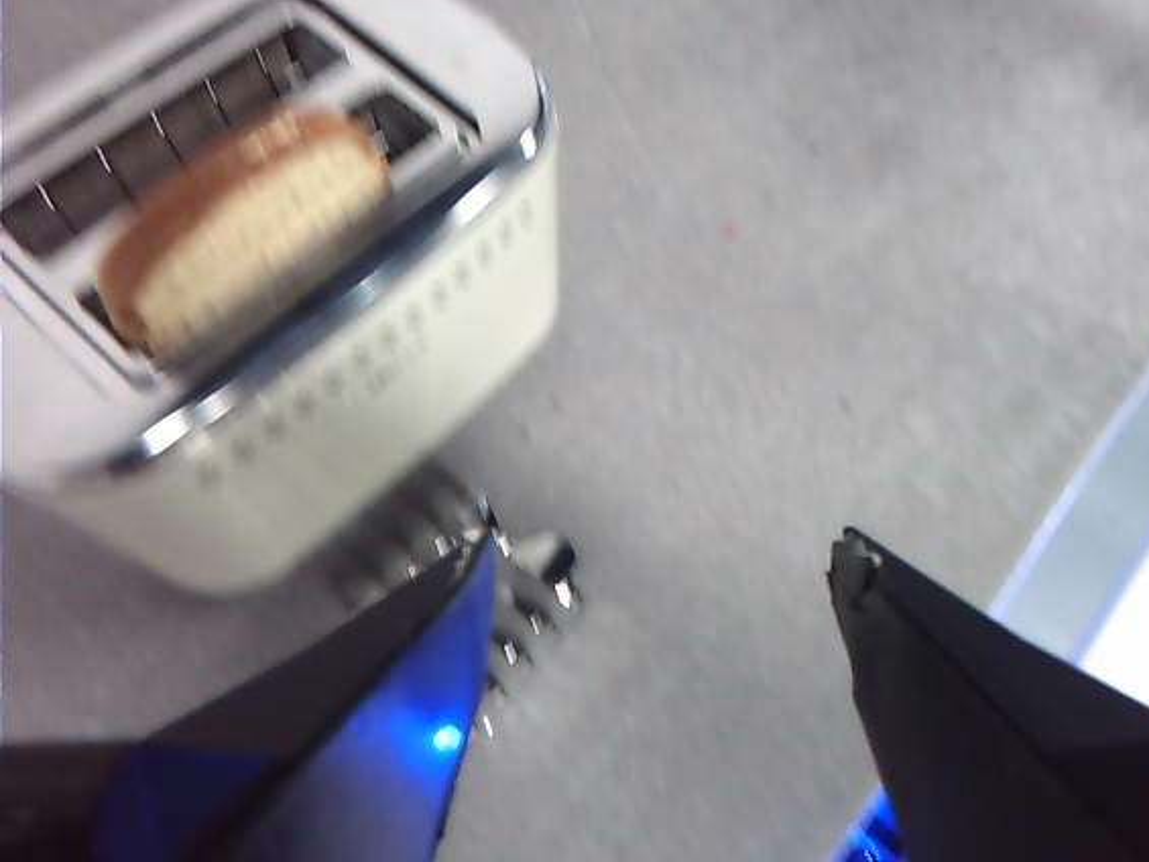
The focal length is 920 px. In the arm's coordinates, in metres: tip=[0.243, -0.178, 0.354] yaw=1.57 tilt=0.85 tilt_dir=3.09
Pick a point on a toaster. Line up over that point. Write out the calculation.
Toaster: pixel (287, 293)
Where the gripper would land: (628, 776)
Gap right in the image ≈ -0.127 m
Gap up in the image ≈ 0.144 m
Image right, in the arm's axes = (cos(yaw), sin(yaw)) = (cos(1.57), sin(1.57)) = (0.001, 1.000)
Image up, in the arm's axes = (-sin(yaw), cos(yaw)) = (-1.000, 0.001)
Move = gap right * image right + gap up * image up = -0.127 * (0.001, 1.000) + 0.144 * (-1.000, 0.001) = (-0.144, -0.127) m
Target = tip + move = (0.243, -0.178) + (-0.144, -0.127) = (0.099, -0.305) m
Length of the move = sqrt((-0.144)^2 + (-0.127)^2) = 0.192 m
Lined up to begin with (within 0.02 m)? 0.192 >= 0.02, so no
